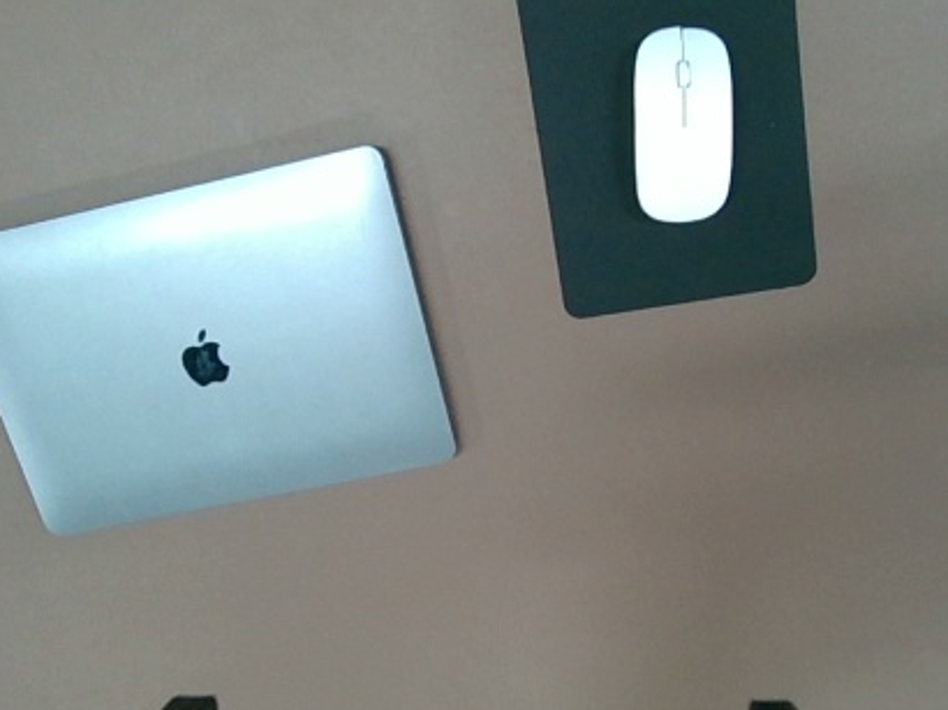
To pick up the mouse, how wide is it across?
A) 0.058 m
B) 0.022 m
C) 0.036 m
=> A
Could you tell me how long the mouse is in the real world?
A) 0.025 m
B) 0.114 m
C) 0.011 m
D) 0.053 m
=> B
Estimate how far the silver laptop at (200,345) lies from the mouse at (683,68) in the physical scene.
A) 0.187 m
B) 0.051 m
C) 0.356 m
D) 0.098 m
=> C
